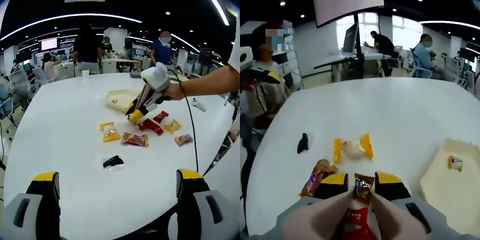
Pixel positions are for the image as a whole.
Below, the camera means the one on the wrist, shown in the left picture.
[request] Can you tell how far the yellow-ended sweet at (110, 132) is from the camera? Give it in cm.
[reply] Approximately 33.6 centimetres
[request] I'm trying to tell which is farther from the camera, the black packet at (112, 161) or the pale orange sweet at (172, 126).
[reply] The pale orange sweet
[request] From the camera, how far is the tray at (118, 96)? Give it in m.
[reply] Approximately 0.582 metres
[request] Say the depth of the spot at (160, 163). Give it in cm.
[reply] Approximately 26.4 centimetres
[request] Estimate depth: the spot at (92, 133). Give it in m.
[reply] Approximately 0.346 metres
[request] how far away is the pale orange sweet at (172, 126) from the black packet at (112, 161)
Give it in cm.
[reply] Approximately 26.7 centimetres
